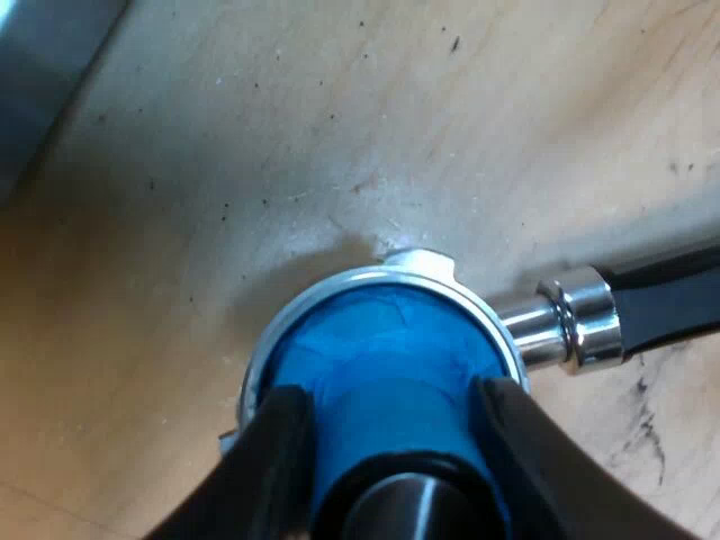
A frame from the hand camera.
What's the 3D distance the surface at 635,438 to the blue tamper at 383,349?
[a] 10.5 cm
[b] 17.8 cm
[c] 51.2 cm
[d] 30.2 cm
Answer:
a
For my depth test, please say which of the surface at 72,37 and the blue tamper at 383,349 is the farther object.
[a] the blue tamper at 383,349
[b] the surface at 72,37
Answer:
b
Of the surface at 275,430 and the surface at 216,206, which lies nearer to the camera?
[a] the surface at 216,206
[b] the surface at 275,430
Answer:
b
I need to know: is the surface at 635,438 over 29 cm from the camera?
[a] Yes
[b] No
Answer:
b
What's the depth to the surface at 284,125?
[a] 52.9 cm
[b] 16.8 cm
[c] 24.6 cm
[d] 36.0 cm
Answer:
b
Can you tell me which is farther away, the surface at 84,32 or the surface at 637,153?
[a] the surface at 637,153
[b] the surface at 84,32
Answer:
a
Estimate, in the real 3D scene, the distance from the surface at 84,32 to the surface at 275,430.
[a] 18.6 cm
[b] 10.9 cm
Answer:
b
